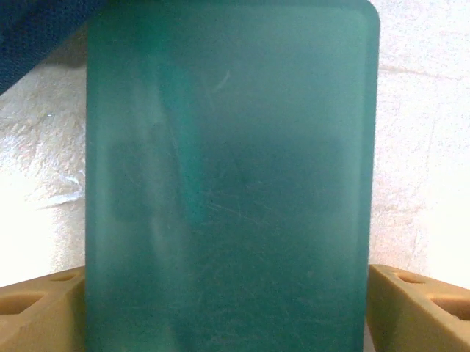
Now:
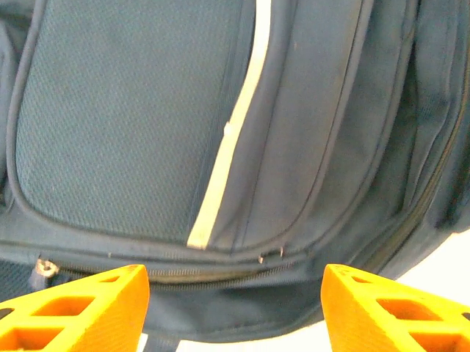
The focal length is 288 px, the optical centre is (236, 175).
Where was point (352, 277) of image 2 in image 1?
on the gripper
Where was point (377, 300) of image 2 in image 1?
on the gripper
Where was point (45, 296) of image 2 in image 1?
on the gripper
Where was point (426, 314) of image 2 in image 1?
on the gripper
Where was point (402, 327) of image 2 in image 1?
on the gripper
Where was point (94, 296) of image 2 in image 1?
on the gripper
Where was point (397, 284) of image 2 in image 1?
on the gripper
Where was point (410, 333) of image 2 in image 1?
on the gripper
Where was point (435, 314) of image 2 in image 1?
on the gripper
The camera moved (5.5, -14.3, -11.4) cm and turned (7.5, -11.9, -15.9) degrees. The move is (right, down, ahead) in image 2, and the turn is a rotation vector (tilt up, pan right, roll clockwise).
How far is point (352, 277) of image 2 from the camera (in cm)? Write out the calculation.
In image 1: it moves with the camera, so can't triangulate
Estimated depth ≈ 7.9 cm
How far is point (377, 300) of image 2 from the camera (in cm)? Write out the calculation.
In image 1: it moves with the camera, so can't triangulate
Estimated depth ≈ 6.8 cm
